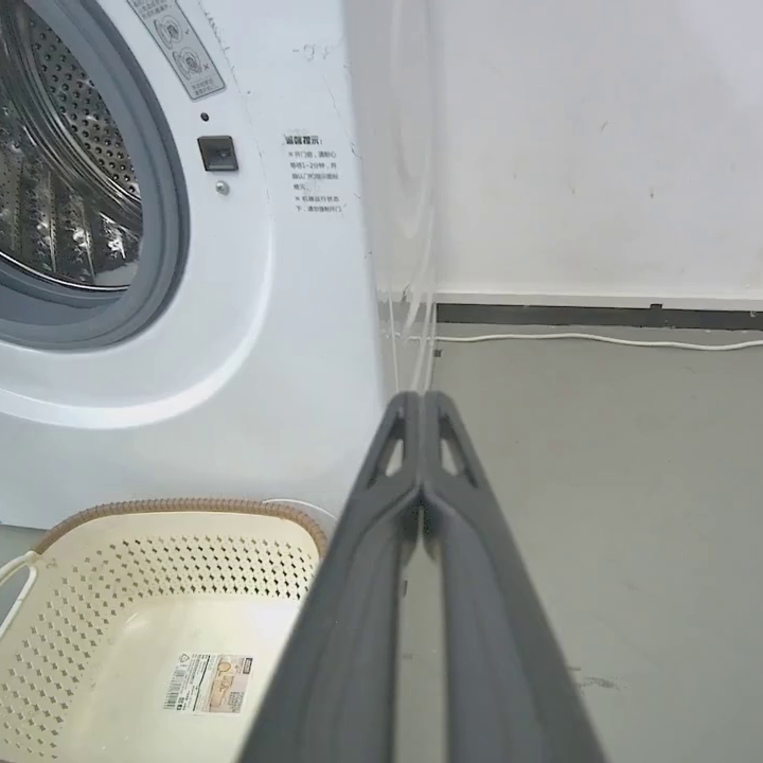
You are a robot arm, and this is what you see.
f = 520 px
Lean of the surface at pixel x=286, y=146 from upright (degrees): 1
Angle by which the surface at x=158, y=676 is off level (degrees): 1
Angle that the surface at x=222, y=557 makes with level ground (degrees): 82
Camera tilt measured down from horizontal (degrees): 41
